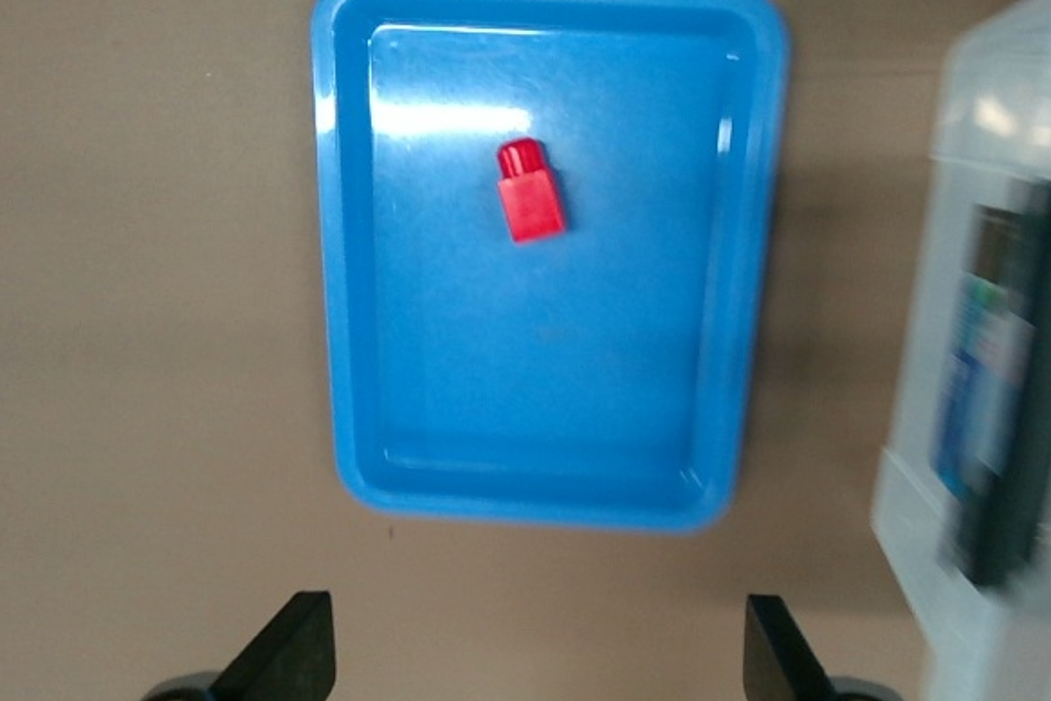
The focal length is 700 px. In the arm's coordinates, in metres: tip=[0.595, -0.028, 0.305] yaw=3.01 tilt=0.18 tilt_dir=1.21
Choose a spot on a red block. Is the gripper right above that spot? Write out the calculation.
Red block: at (529, 191)
Where the gripper would land: (585, 342)
Error right in the image ≈ -0.030 m
Error up in the image ≈ 0.097 m
Image right, in the arm's axes = (cos(yaw), sin(yaw)) = (cos(3.01), sin(3.01)) = (-0.991, 0.131)
Image up, in the arm's axes = (-sin(yaw), cos(yaw)) = (-0.131, -0.991)
Move = error right · image right + error up · image up = -0.030 · (-0.991, 0.131) + 0.097 · (-0.131, -0.991) = (0.017, -0.100) m
Goal = tip + move = (0.595, -0.028) + (0.017, -0.100) = (0.612, -0.128) m
Distance to move = √(0.017² + (-0.100)²) = 0.101 m
Lined up (within 0.02 m)? 0.101 ≥ 0.02, so no
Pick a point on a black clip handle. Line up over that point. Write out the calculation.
Black clip handle: at (1035, 382)
Where the gripper would land: (585, 342)
Error right in the image ≈ 0.185 m
Error up in the image ≈ 0.022 m, after correcting for the viewing angle (in raw pixels, the point is below the landing spot)
Image right, in the arm's axes = (cos(yaw), sin(yaw)) = (cos(3.01), sin(3.01)) = (-0.991, 0.131)
Image up, in the arm's axes = (-sin(yaw), cos(yaw)) = (-0.131, -0.991)
Move = error right · image right + error up · image up = 0.185 · (-0.991, 0.131) + 0.022 · (-0.131, -0.991) = (-0.186, 0.002) m
Goal = tip + move = (0.595, -0.028) + (-0.186, 0.002) = (0.409, -0.026) m
Distance to move = √((-0.186)² + 0.002²) = 0.186 m
Lined up to begin with (within 0.02 m)? 0.186 ≥ 0.02, so no
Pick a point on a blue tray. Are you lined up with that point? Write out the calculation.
Blue tray: at (343, 291)
Where the gripper would land: (585, 342)
Error right in the image ≈ -0.150 m
Error up in the image ≈ 0.040 m
Image right, in the arm's axes = (cos(yaw), sin(yaw)) = (cos(3.01), sin(3.01)) = (-0.991, 0.131)
Image up, in the arm's axes = (-sin(yaw), cos(yaw)) = (-0.131, -0.991)
Move = error right · image right + error up · image up = -0.150 · (-0.991, 0.131) + 0.040 · (-0.131, -0.991) = (0.143, -0.059) m
Goal = tip + move = (0.595, -0.028) + (0.143, -0.059) = (0.738, -0.087) m
Distance to move = √(0.143² + (-0.059)²) = 0.155 m
Lined up (within 0.02 m)? 0.155 ≥ 0.02, so no
